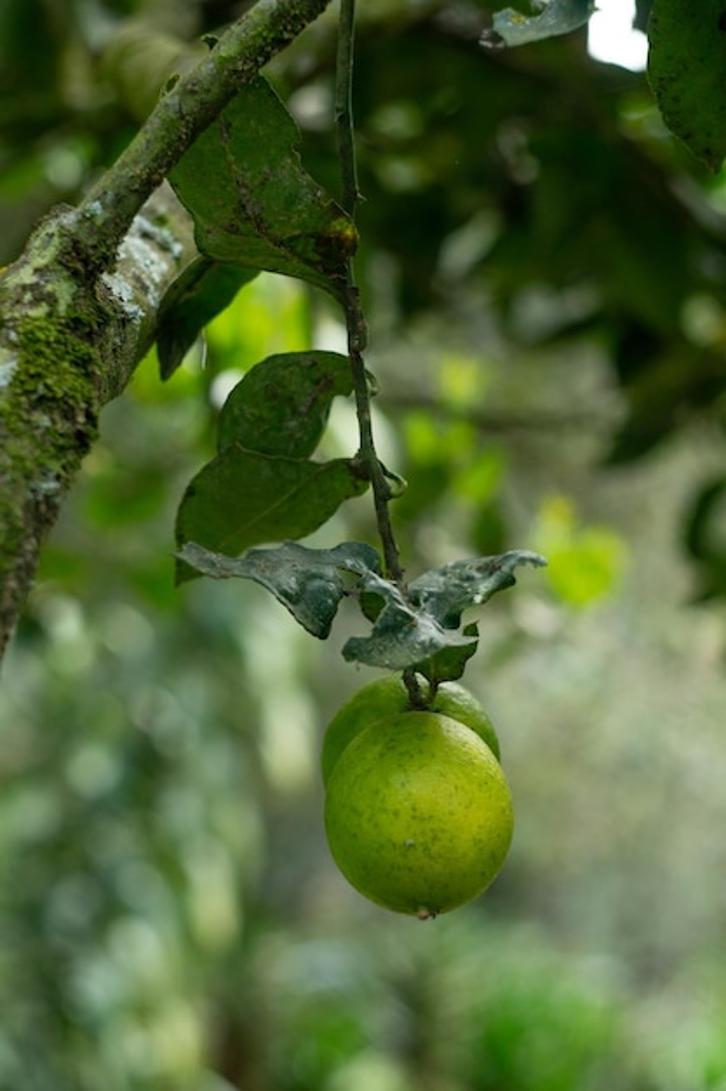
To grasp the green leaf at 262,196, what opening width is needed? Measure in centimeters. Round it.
4 cm
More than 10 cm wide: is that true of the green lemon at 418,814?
no
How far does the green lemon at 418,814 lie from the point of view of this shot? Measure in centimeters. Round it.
67 cm
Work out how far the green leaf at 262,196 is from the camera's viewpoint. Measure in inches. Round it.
27 in
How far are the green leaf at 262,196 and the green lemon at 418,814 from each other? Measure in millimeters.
203 mm
